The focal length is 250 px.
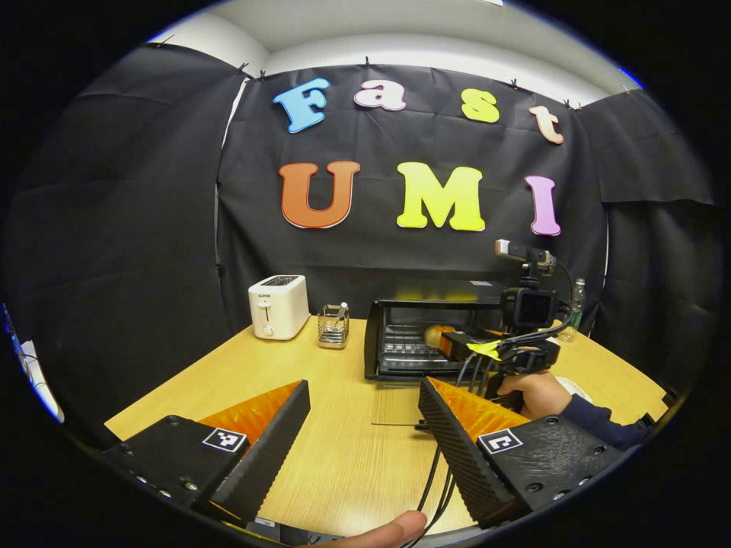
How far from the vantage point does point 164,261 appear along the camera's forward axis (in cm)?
59.0

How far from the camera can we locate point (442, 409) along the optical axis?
99mm

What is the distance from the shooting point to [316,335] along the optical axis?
621 millimetres

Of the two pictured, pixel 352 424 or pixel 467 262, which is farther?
pixel 467 262

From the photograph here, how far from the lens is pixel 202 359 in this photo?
43.0cm

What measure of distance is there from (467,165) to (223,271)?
3.502 ft

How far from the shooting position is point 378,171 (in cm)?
82.6

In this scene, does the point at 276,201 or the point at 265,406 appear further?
the point at 276,201

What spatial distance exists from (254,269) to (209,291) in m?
0.211

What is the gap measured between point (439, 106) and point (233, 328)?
4.605 ft

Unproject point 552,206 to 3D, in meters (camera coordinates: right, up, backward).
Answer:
(0.746, 0.314, -0.726)

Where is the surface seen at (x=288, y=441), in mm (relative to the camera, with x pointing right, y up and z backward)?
(-40, -96, -91)

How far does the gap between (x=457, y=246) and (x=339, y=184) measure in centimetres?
49.4

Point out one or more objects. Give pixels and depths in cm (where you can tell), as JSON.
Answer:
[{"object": "table", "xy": [343, 457], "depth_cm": 22.5}, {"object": "electric oven", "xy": [419, 342]}, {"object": "white toaster", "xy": [278, 306], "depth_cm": 55.4}, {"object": "small wire holder", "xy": [333, 326]}]

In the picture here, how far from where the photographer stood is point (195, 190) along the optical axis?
2.198 feet

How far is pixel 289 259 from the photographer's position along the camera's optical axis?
2.836ft

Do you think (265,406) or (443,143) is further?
(443,143)

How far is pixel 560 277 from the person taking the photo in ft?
2.491
